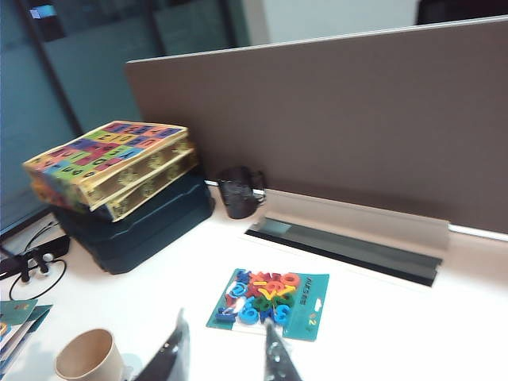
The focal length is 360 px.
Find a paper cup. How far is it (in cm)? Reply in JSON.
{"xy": [90, 357], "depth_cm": 49.7}
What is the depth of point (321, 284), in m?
0.59
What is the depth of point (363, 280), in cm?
57.6
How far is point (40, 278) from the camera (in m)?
0.79
